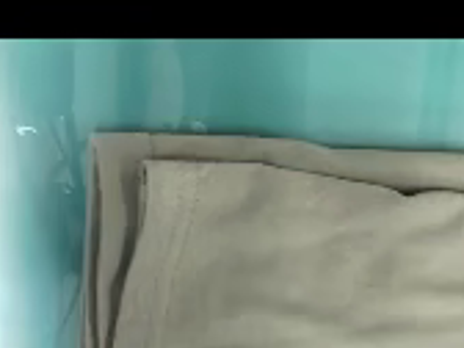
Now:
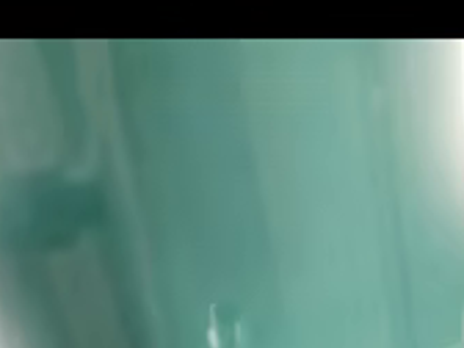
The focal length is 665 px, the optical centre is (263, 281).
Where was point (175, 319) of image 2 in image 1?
out of view
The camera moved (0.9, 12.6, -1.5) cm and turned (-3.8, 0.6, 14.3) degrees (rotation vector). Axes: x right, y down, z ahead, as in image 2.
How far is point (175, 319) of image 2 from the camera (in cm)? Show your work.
Match in image 1: out of view, so can't triangulate
Depth by eye ≈ 32.5 cm
